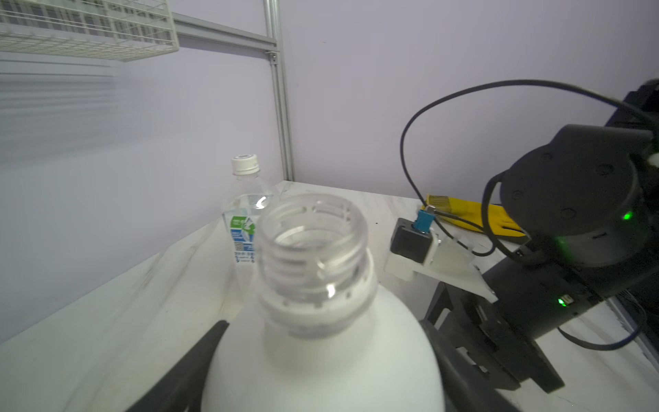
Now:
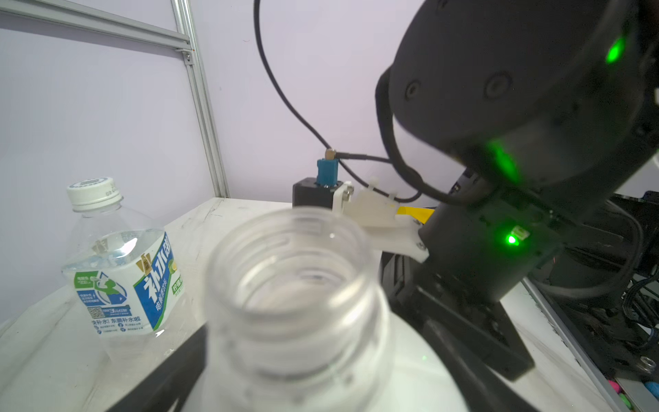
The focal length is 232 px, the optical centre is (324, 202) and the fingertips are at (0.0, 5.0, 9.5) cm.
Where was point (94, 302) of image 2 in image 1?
[239, 238]
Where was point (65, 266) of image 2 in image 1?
[225, 212]
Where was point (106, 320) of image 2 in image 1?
[244, 252]
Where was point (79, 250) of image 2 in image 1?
[234, 202]
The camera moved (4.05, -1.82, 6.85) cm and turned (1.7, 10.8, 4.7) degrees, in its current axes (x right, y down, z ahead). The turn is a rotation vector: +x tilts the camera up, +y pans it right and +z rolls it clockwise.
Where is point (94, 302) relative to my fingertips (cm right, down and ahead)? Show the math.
In image 1: (239, 238)
Lens distortion: small
With the camera's turn undone = (239, 238) rotated by (-1.7, -10.8, -4.7) degrees = (188, 258)
Parallax in x = 188 - 94 = 94 px
Pixels from centre = 188 - 324 = -136 px
Depth = (focal length * move right - pixels from centre * move ahead) / parallax = (232 * 4.05 - (-136) * 6.85) / 94 = (939.6 - (-931.6)) / 94 = 1871.2 / 94 = 19.9 cm
Right of the camera ~ -19.8 cm
Down from the camera ~ 8.0 cm
From the fingertips = (right, down, depth) - fingertips = (-19.8, 8.0, 19.9) - (0.0, 5.0, 9.5) = (-19.8, 3.0, 10.4) cm
Would the fingertips close on that exact spot? no
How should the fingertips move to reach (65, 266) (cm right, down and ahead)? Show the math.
In image 1: (225, 212)
Lens distortion: small
With the camera's turn undone = (225, 212) rotated by (-1.7, -10.8, -4.7) degrees = (169, 231)
Parallax in x = 169 - 65 = 104 px
Pixels from centre = 169 - 324 = -155 px
Depth = (focal length * move right - pixels from centre * move ahead) / parallax = (232 * 4.05 - (-155) * 6.85) / 104 = (939.6 - (-1061.75)) / 104 = 2001.35 / 104 = 19.2 cm
Right of the camera ~ -21.5 cm
Down from the camera ~ 5.0 cm
From the fingertips = (right, down, depth) - fingertips = (-21.5, 5.0, 19.2) - (0.0, 5.0, 9.5) = (-21.5, 0.0, 9.7) cm
Would the fingertips close on that exact spot? no
